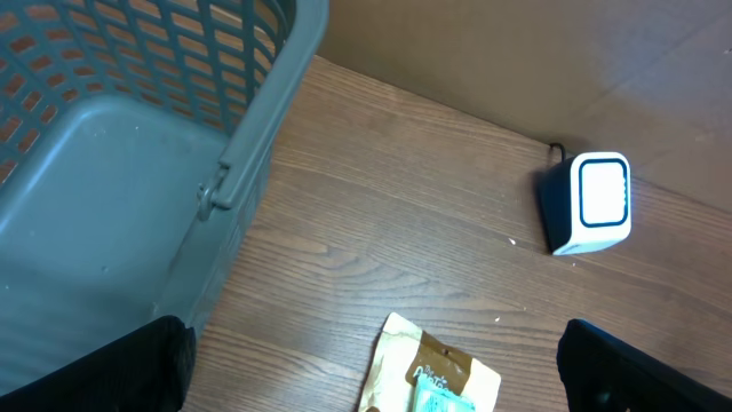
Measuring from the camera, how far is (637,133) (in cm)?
49.6

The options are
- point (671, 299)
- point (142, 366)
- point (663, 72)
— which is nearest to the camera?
point (142, 366)

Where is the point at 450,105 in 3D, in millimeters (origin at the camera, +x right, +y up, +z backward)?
(121, 150, -550)

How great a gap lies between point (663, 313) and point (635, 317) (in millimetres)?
50

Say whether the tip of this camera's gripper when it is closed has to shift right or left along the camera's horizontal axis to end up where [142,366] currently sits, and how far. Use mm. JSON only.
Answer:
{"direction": "left", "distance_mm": 48}

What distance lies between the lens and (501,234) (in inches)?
19.76

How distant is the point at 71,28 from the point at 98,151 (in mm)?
138

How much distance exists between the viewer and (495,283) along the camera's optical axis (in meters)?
0.479

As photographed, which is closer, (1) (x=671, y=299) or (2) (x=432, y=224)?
(2) (x=432, y=224)

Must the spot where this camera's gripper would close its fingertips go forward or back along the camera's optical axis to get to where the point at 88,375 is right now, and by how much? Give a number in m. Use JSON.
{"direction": "back", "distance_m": 0.028}

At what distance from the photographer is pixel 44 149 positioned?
0.390 meters

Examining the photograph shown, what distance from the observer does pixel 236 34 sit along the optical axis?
0.942ft

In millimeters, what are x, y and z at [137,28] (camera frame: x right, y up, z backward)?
(-192, 149, -305)

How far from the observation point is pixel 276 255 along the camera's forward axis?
0.435 metres

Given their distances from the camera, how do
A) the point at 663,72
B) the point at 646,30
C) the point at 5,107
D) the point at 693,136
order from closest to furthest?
the point at 5,107 < the point at 646,30 < the point at 663,72 < the point at 693,136

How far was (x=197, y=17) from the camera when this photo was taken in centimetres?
28.0

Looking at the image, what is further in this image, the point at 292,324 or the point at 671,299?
the point at 671,299

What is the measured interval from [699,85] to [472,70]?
0.807 ft

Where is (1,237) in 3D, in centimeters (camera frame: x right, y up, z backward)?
(-36.8, -3.0, -36.9)

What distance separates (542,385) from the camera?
17.74 inches

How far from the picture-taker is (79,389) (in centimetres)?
6.5

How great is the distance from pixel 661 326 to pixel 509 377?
245 mm

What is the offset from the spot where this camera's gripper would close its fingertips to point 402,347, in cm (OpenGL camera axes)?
(3.9, -12.4, -32.2)

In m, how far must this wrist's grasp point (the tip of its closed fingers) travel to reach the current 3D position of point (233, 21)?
0.296

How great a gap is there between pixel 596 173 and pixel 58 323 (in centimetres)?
61.6

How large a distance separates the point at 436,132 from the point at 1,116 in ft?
1.537
